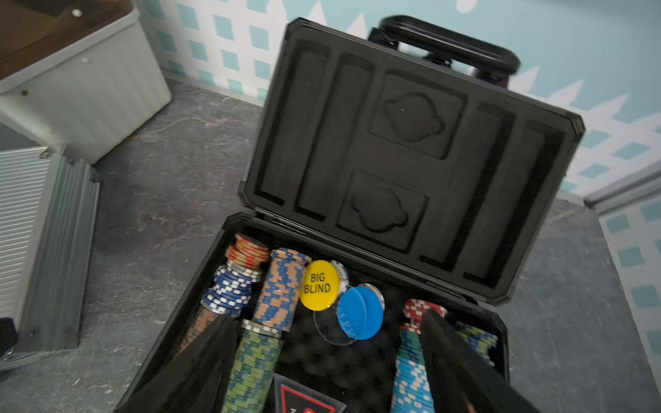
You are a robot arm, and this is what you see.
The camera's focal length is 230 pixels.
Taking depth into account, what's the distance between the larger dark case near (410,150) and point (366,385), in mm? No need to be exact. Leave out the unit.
236
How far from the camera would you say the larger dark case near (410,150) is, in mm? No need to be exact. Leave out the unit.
259
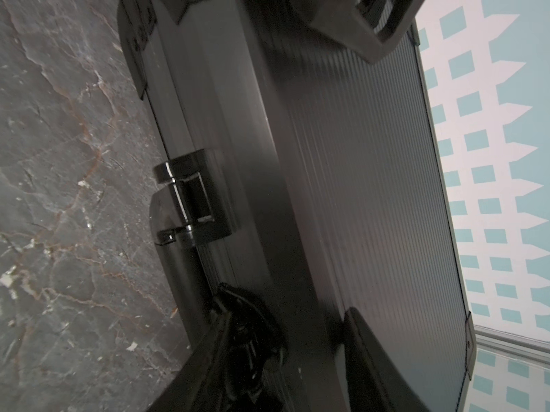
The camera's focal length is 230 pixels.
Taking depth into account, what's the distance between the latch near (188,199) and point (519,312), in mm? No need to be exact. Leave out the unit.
675
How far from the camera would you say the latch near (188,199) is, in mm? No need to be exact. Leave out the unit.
96
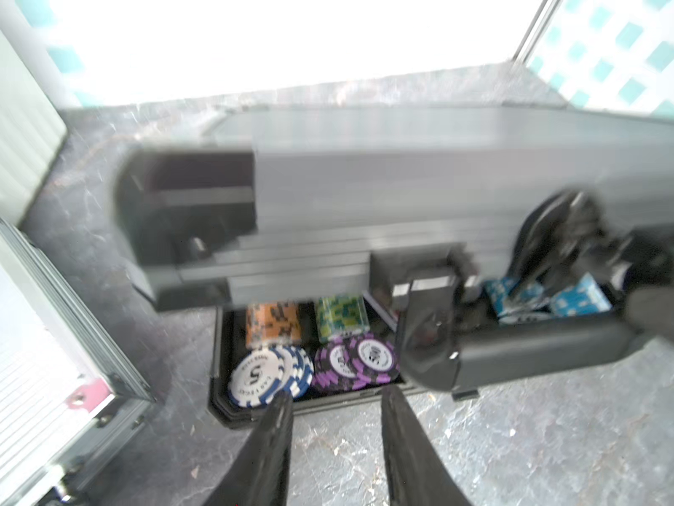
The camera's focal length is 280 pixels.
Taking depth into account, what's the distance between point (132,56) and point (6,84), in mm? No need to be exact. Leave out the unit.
160
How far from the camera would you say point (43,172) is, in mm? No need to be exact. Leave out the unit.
295
